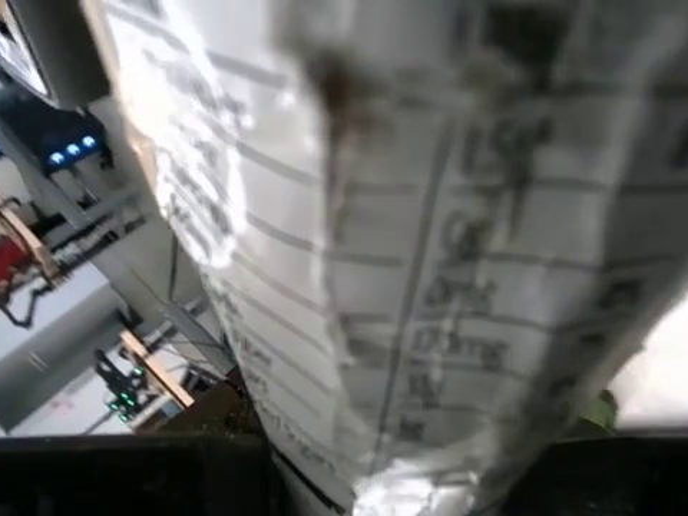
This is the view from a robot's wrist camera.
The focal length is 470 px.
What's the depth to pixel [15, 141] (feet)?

Somewhere near 8.4ft.

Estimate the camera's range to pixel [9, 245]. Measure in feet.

It's 9.4ft away.

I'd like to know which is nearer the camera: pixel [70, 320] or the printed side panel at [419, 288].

The printed side panel at [419, 288] is in front.

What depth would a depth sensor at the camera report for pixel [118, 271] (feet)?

Depth: 12.3ft.

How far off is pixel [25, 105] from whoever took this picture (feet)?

About 8.7ft from the camera.

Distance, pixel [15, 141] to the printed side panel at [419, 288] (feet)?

It comes to 10.7ft.

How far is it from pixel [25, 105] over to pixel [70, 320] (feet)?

I get 5.7ft.

